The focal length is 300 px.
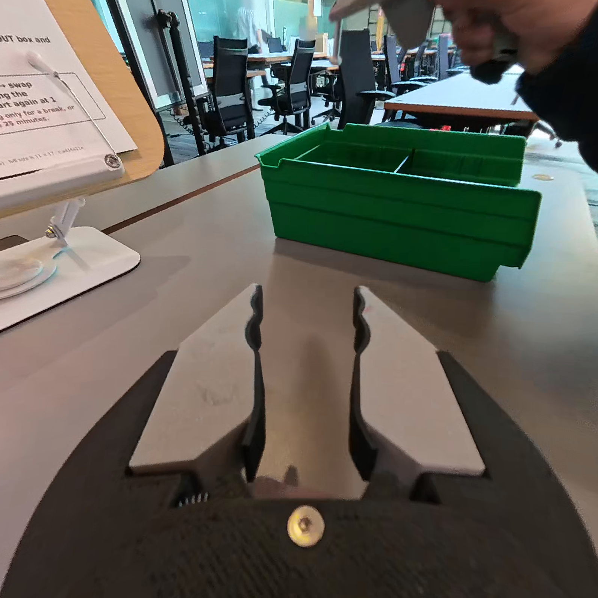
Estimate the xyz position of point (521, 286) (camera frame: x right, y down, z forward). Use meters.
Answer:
(0.237, -0.011, 0.313)

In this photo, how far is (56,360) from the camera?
0.839 ft

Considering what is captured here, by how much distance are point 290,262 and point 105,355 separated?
0.678 feet

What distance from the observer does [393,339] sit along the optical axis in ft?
0.314

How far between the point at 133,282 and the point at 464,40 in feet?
1.254

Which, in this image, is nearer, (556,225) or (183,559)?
(183,559)

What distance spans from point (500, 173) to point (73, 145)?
0.494m

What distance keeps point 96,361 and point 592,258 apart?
1.761 feet

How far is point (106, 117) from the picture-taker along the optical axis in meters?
0.294

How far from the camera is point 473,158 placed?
16.67 inches

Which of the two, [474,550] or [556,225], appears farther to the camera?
[556,225]

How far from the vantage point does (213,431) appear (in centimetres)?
6.8

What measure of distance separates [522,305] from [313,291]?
20.8 cm

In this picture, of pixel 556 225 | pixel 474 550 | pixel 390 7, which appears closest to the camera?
pixel 474 550

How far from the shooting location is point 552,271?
13.11 inches

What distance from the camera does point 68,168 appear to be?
0.838 feet

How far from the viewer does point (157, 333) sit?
0.909 ft

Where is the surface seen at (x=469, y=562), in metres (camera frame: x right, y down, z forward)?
(0.026, 0.040, 0.043)

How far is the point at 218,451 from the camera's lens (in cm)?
6.4

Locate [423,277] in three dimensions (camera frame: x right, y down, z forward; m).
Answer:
(0.139, -0.022, 0.333)

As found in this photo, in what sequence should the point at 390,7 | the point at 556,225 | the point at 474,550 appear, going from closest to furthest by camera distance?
the point at 474,550
the point at 390,7
the point at 556,225

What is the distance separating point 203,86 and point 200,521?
42.90 inches

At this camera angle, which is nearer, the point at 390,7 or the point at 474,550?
the point at 474,550
